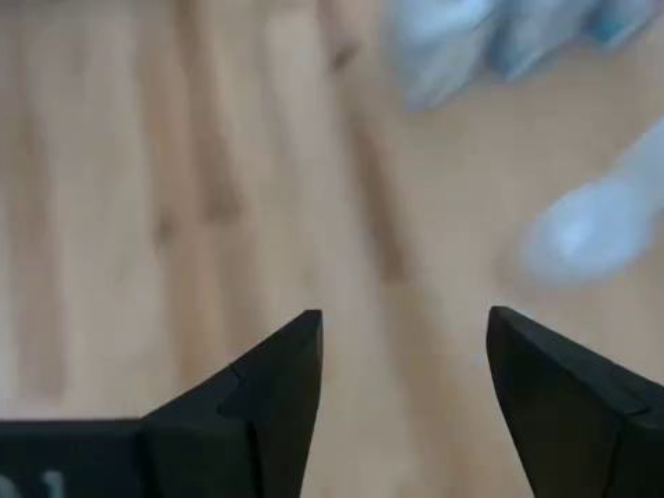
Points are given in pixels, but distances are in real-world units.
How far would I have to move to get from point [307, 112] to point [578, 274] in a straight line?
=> roughly 26.3cm
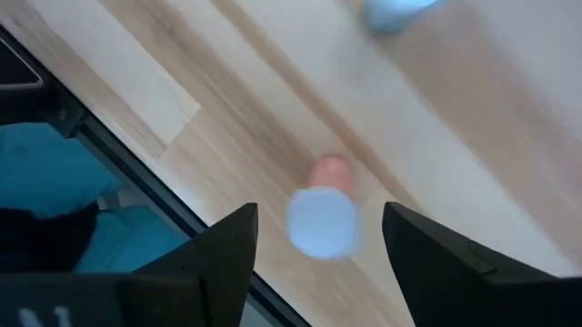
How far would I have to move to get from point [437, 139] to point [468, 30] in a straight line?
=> roughly 5.1cm
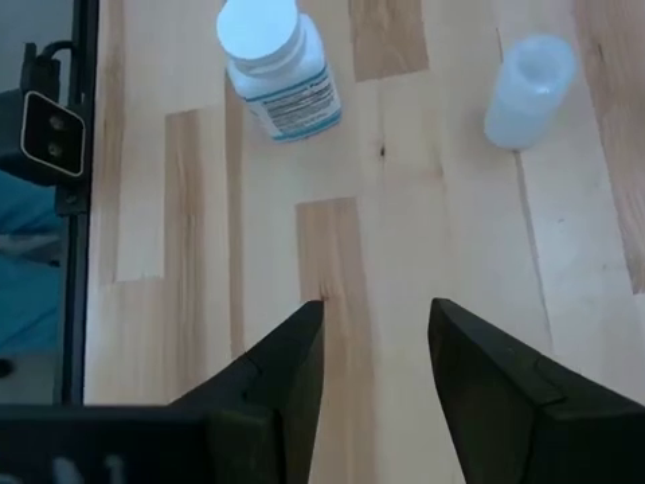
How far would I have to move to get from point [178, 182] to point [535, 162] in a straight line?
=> roughly 21.8cm
